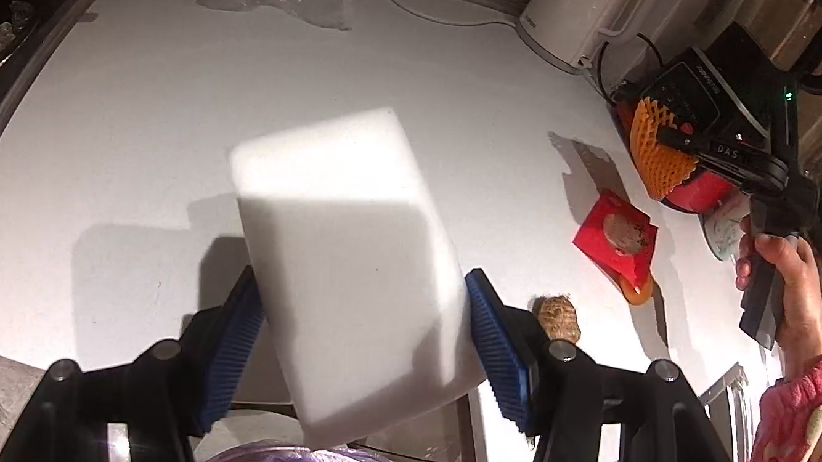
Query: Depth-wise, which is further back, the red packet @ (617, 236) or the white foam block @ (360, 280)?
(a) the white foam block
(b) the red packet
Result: (b)
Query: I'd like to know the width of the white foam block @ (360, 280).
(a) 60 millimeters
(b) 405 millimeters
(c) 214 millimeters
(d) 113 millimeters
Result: (a)
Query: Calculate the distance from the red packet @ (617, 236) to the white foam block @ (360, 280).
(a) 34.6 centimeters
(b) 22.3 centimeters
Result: (a)
